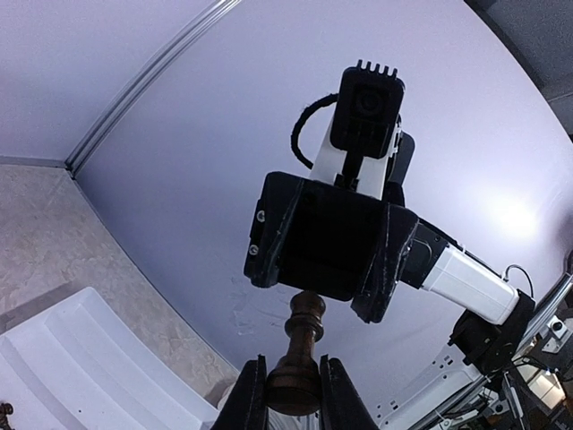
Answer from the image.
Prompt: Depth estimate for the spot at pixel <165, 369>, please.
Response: Roughly 36.8 centimeters

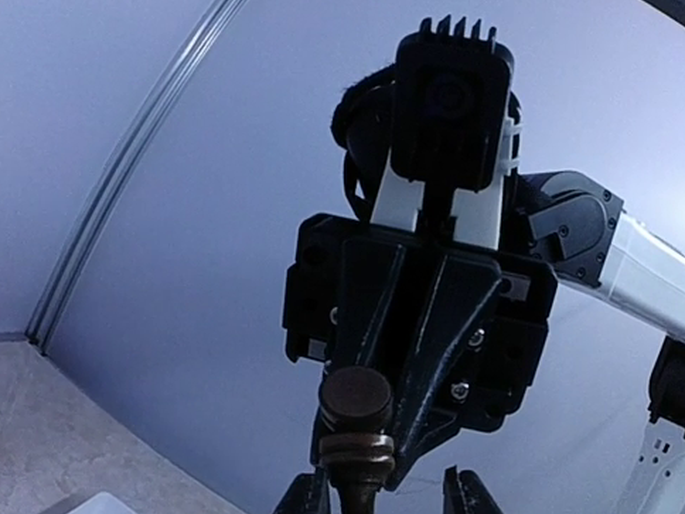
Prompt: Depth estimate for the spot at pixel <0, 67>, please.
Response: Roughly 41.2 centimeters

